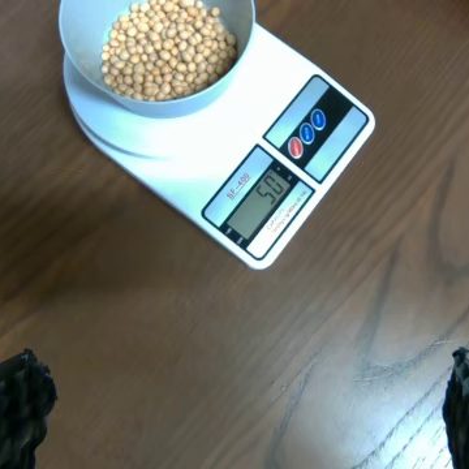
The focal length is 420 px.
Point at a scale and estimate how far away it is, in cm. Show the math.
Pixel: (241, 162)
Edges: (148, 186), (268, 32)
Size in the image = √((268 − 148)² + (186 − 32)²) = 195 px
Actual size ≈ 15.2 cm
Distance = focal length × actual size / size in the image = 420 × 15.2 / 195 = 32.7 cm
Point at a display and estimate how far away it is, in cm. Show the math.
Pixel: (265, 197)
Edges: (237, 231), (280, 177)
Size in the image = √((280 − 237)² + (231 − 177)²) = 69 px
Actual size ≈ 5.1 cm
Distance = focal length × actual size / size in the image = 420 × 5.1 / 69 = 31.0 cm
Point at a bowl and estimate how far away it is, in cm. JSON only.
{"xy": [87, 38], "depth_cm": 27.7}
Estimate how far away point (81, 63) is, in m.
0.261
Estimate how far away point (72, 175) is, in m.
0.323
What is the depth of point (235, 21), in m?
0.289
